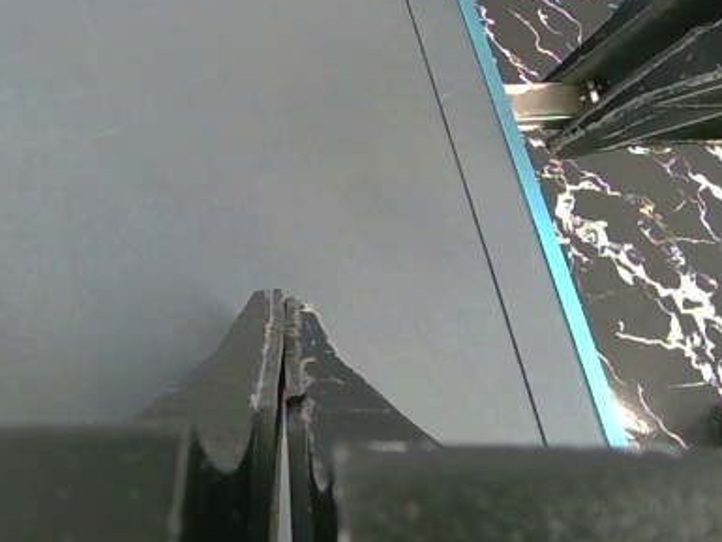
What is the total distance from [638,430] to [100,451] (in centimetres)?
56.0

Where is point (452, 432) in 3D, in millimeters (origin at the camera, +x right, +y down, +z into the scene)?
(21, 38, 178)

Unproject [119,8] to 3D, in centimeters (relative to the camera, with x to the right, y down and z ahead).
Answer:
(-7.0, -7.6, 20.1)

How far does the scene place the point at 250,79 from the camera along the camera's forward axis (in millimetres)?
200

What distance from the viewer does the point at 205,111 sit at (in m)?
0.20

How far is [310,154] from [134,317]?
0.06m

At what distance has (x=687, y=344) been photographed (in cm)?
57.0

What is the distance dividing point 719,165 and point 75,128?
1.877 ft

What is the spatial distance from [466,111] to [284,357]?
4.76 inches

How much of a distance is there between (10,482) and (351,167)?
6.67 inches

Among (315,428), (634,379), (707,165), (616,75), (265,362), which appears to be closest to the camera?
(315,428)

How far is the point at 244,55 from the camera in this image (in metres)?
0.20

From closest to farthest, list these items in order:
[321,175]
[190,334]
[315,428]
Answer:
[315,428] < [190,334] < [321,175]

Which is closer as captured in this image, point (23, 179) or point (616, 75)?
point (23, 179)

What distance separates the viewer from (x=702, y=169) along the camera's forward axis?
24.26 inches

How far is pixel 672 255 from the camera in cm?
58.8

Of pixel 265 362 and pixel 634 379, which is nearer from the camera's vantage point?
pixel 265 362

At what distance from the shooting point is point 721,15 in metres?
0.22

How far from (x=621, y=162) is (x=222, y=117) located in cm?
47.8

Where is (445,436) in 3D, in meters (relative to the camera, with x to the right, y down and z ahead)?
(0.019, 0.039, 0.177)

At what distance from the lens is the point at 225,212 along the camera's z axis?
0.19m

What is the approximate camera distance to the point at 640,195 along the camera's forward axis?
23.51 inches

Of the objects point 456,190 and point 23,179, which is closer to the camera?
point 23,179
